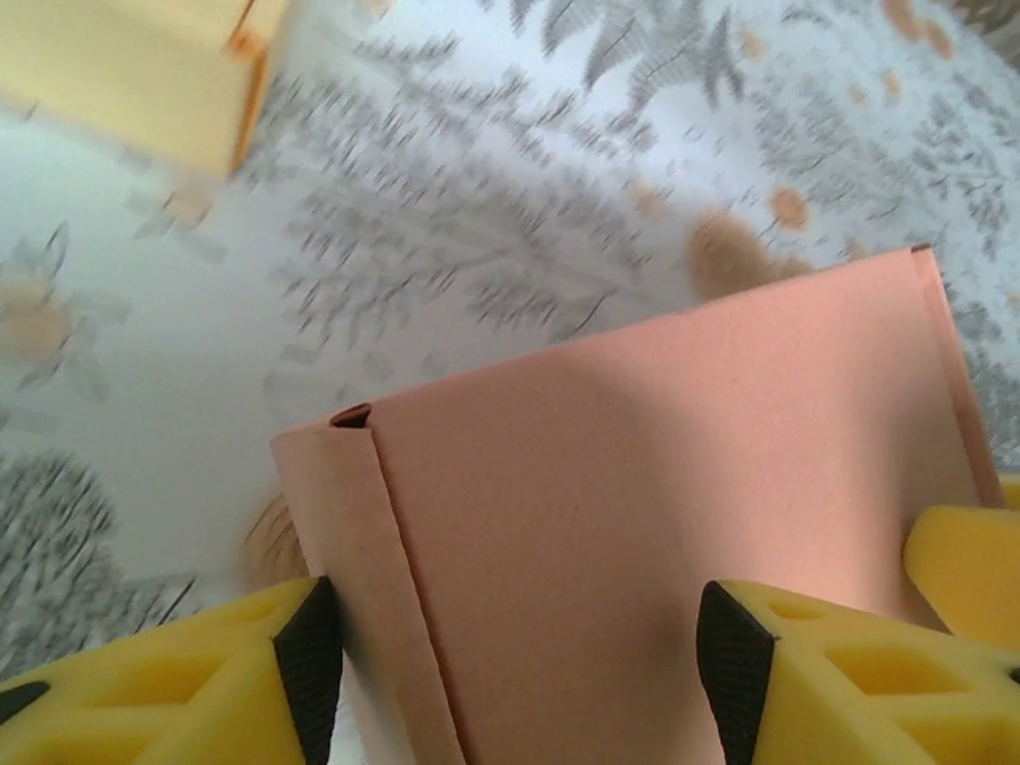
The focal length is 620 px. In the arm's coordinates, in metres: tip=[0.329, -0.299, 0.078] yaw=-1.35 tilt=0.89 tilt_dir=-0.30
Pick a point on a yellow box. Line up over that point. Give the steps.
Yellow box: at (168, 75)
Going straight down, the gripper lands at: (527, 610)
Offset right in the picture ≈ -0.060 m
Offset up in the picture ≈ 0.099 m
Picture right, in the arm's axes = (cos(yaw), sin(yaw)) = (cos(-1.35), sin(-1.35)) = (0.219, -0.976)
Picture up, in the arm's axes = (-sin(yaw), cos(yaw)) = (0.976, 0.219)
Move = offset right × picture right + offset up × picture up = -0.060 × (0.219, -0.976) + 0.099 × (0.976, 0.219) = (0.083, 0.080) m
Target = tip + move = (0.329, -0.299) + (0.083, 0.080) = (0.412, -0.219) m
Distance to move = √(0.083² + 0.080²) = 0.115 m
Lined up before moving (within 0.02 m)? 0.115 ≥ 0.02, so no
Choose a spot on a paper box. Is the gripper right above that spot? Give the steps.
Paper box: at (518, 525)
Going straight down, the gripper lands at: (527, 610)
Offset right in the picture ≈ -0.007 m
Offset up in the picture ≈ 0.012 m
Picture right, in the arm's axes = (cos(yaw), sin(yaw)) = (cos(-1.35), sin(-1.35)) = (0.219, -0.976)
Picture up, in the arm's axes = (-sin(yaw), cos(yaw)) = (0.976, 0.219)
Move = offset right × picture right + offset up × picture up = -0.007 × (0.219, -0.976) + 0.012 × (0.976, 0.219) = (0.010, 0.009) m
Target = tip + move = (0.329, -0.299) + (0.010, 0.009) = (0.339, -0.290) m
Distance to move = √(0.010² + 0.009²) = 0.013 m
Lined up (within 0.02 m)? 0.013 < 0.02, so yes
